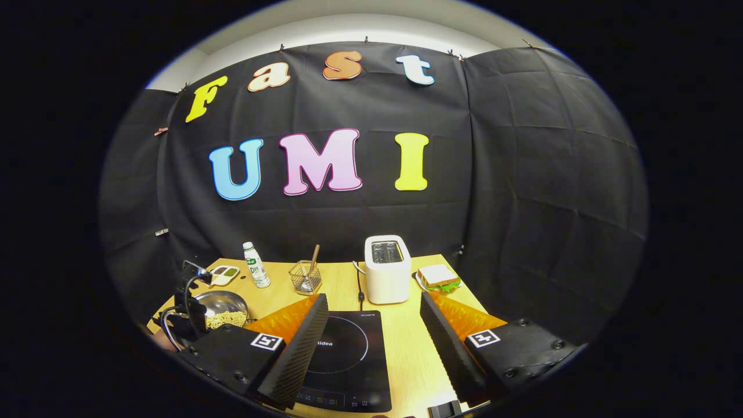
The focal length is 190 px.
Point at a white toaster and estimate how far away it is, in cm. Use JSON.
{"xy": [385, 250], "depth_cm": 56.4}
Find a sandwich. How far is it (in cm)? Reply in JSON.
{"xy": [439, 279], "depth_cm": 52.3}
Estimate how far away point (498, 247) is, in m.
0.799
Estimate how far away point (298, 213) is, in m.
0.818
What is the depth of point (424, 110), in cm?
78.9
